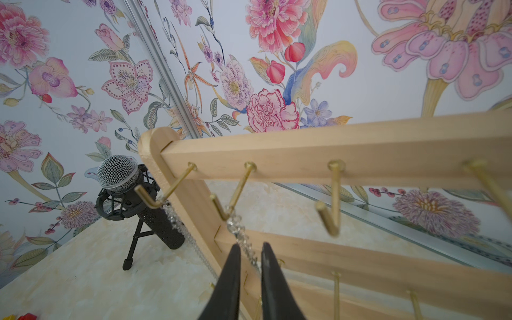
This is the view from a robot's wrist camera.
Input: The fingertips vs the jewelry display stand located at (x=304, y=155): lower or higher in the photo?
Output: lower
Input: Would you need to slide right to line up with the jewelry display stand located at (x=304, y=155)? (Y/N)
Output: Y
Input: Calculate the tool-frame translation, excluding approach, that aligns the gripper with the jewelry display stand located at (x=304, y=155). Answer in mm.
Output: 23 millimeters right, 53 millimeters up
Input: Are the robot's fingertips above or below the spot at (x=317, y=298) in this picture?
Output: above
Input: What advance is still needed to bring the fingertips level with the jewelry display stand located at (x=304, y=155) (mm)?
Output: 6 millimeters
